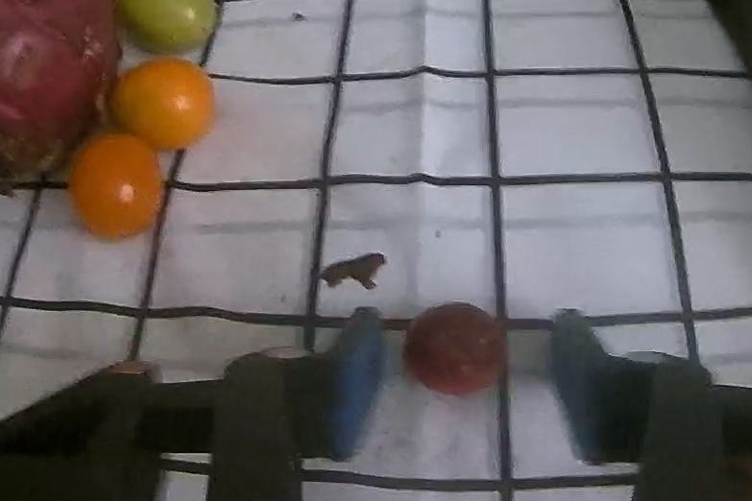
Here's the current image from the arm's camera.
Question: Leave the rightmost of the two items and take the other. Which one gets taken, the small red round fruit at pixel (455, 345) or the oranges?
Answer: the oranges

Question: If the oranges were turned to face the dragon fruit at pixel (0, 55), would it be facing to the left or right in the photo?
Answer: left

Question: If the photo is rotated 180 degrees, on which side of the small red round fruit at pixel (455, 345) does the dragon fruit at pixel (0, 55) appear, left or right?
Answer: right

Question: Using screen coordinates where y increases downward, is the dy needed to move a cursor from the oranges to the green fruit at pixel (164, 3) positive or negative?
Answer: negative

